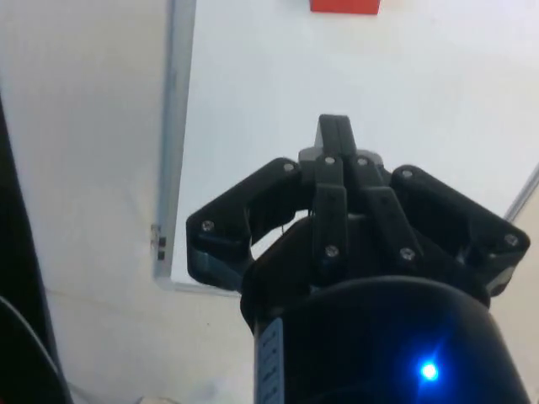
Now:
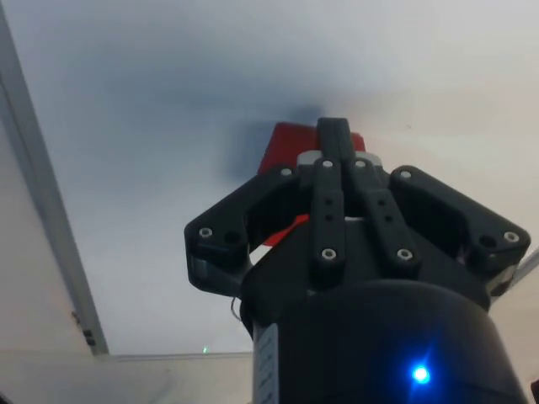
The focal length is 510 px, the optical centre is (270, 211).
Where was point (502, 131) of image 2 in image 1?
[494, 41]
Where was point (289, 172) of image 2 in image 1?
moved
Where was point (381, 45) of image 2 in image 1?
out of view
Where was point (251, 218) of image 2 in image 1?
moved
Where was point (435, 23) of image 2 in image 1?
out of view
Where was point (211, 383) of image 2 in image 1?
[243, 347]
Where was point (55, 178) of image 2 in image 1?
[189, 56]
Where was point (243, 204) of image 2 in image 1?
moved
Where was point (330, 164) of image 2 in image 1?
moved
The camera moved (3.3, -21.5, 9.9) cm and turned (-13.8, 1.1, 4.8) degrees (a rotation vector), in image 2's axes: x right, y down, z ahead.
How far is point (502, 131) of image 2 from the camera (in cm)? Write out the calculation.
In image 1: (494, 41)
Lens distortion: small
Corrected for the turn = (494, 41) rotated by (13.8, -1.1, -4.8) degrees = (487, -129)
Disparity in y = -129 - 131 = -260 px
Pixels from centre = -129 - 211 = -340 px
Depth = (focal length * move down - pixels from centre * move ahead) / disparity = (510 * (-21.5) - (-340) * 9.9) / (-260) = (-10965 - (-3366)) / (-260) = -7599 / (-260) = 29.2 cm
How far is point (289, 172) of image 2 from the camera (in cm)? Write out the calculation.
In image 1: it moved, so can't triangulate
Depth: about 18.9 cm
